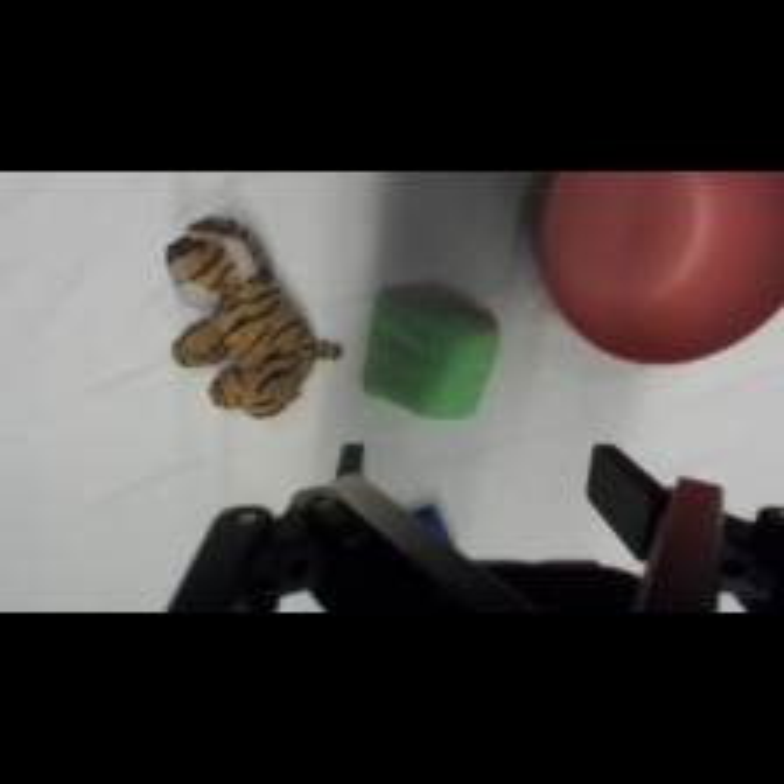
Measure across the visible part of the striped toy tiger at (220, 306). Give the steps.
Physical span ≈ 11.9 cm
Edge pixels: (176, 247), (292, 401)
Span in the image = √((292 - 176)² + (401 - 247)²) = 193 px
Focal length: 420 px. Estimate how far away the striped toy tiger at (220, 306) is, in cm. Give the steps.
Distance = focal length × physical span / span in the image = 420 × 11.9 / 193 = 25.9 cm
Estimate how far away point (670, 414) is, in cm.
35.6
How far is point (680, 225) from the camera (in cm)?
30.7
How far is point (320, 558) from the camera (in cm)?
10.2
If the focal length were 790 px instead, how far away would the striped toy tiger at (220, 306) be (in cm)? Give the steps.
Distance = focal length × physical span / span in the image = 790 × 11.9 / 193 = 48.7 cm
